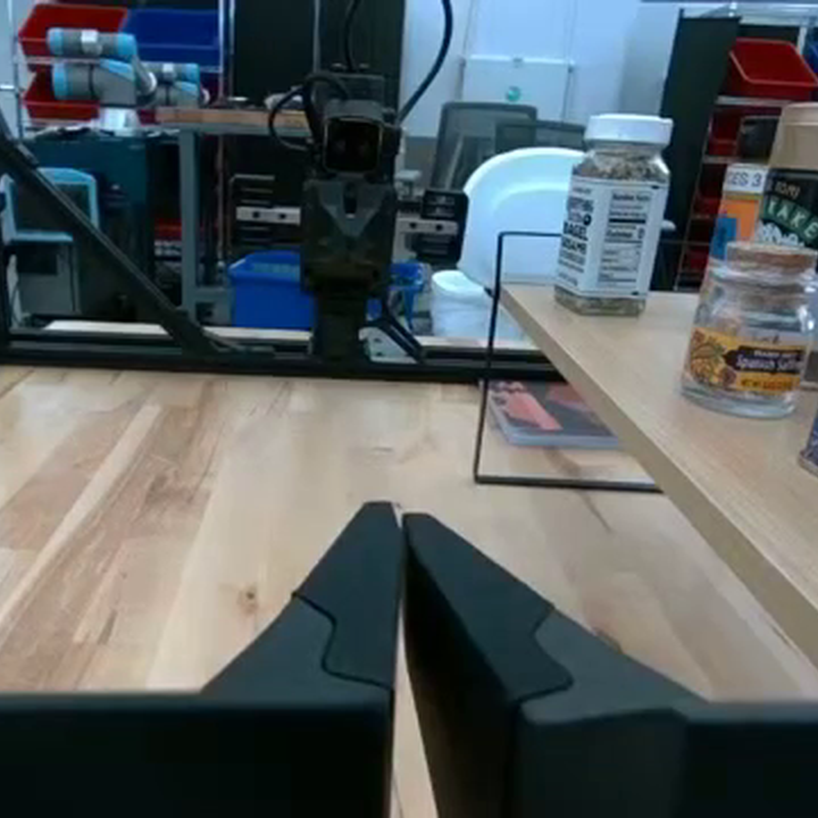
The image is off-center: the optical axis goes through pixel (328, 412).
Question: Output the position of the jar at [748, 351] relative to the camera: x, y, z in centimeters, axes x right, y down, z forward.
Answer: 15.2, -2.3, 26.6

